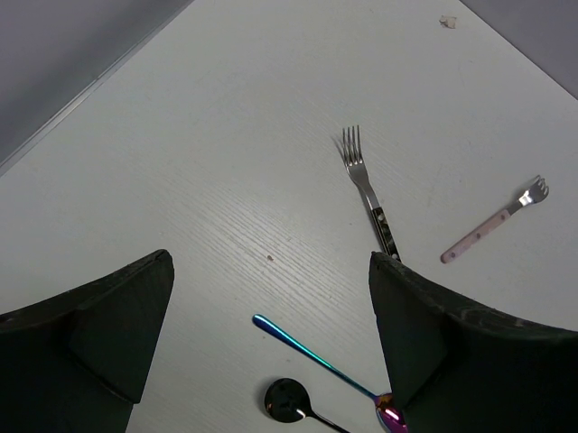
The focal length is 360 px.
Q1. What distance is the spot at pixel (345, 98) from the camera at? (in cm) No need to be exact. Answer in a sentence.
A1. The spot at pixel (345, 98) sits about 44 centimeters away.

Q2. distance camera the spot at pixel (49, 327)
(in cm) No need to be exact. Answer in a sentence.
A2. The spot at pixel (49, 327) sits about 7 centimeters away.

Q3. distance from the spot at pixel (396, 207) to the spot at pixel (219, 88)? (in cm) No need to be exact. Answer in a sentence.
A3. My estimate is 25 centimeters.

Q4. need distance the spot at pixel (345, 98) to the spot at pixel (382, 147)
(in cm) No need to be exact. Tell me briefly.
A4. 8 centimeters

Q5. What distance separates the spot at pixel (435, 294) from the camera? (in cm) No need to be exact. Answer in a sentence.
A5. The depth is 9 centimeters.

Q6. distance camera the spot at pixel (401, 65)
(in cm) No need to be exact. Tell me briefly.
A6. About 47 centimeters.

